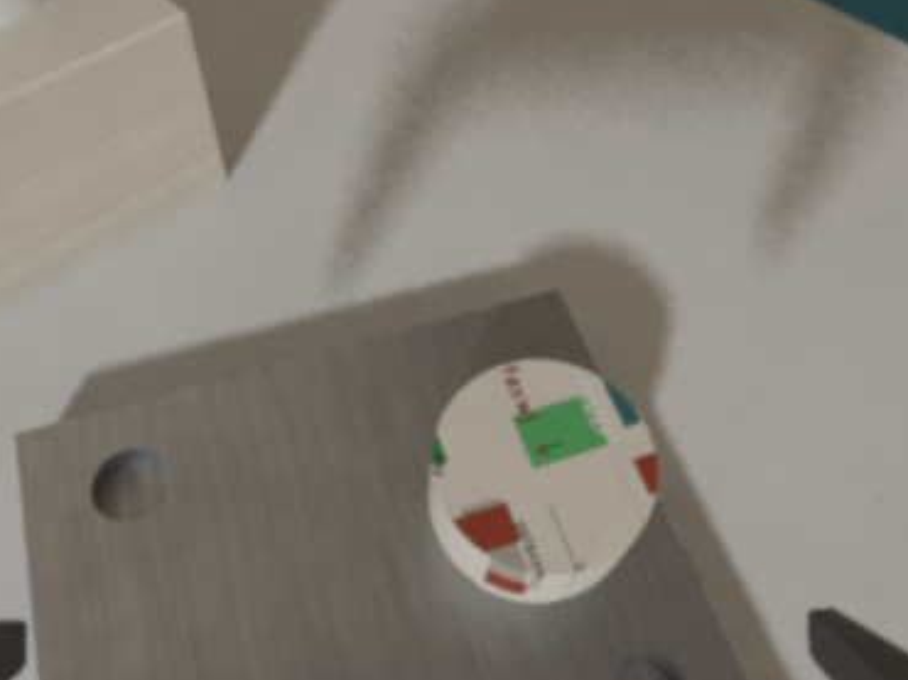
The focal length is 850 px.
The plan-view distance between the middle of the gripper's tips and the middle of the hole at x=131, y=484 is 2.9 in.
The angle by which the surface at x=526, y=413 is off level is 0 degrees.
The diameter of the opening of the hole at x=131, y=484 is 0.7 in.
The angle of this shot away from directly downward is 30 degrees.
